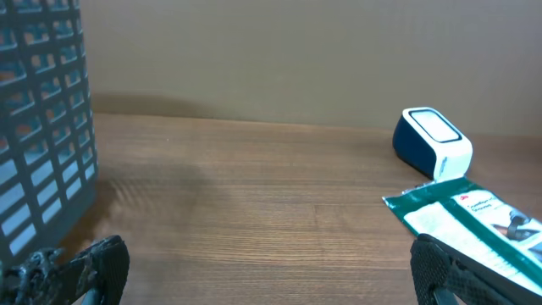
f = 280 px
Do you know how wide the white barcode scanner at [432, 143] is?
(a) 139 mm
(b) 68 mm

(a) 139 mm

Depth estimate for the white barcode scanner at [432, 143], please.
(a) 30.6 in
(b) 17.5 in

(b) 17.5 in

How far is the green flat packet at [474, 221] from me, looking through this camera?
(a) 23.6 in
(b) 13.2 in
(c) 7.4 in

(b) 13.2 in

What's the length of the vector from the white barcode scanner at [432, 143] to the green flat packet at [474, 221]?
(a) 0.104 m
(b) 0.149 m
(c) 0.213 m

(b) 0.149 m

